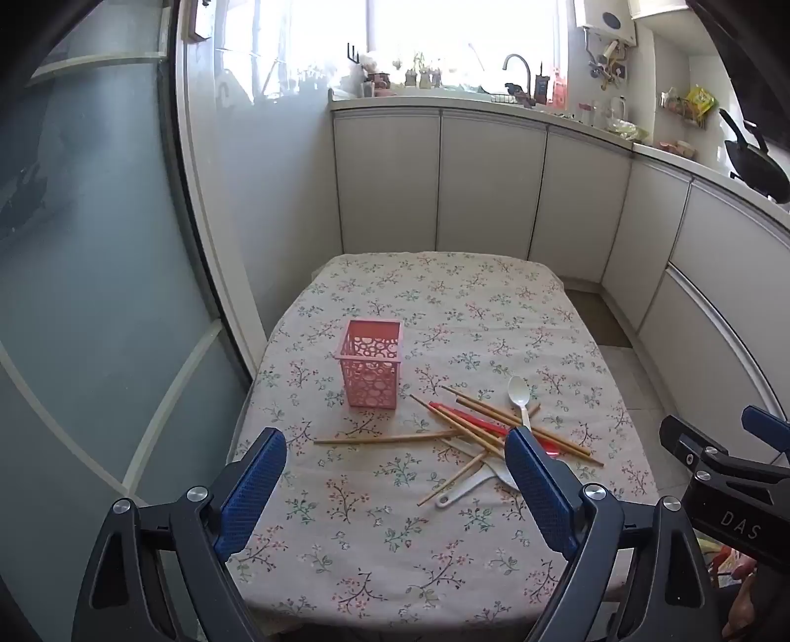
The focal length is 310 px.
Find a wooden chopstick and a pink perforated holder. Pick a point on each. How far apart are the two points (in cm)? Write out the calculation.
Wooden chopstick: pixel (445, 433), depth ≈ 37.7 cm
Pink perforated holder: pixel (371, 380), depth ≈ 37.6 cm
Difference in the image plane ≈ 11.7 cm
Depth difference = 37.7 − 37.6 = 0.1 cm
Total distance = √(difference in the image plane² + depth difference²) = √(11.7² + 0.1²) = 11.7 cm
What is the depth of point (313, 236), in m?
0.944
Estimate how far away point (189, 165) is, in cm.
23.6
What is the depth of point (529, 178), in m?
0.951
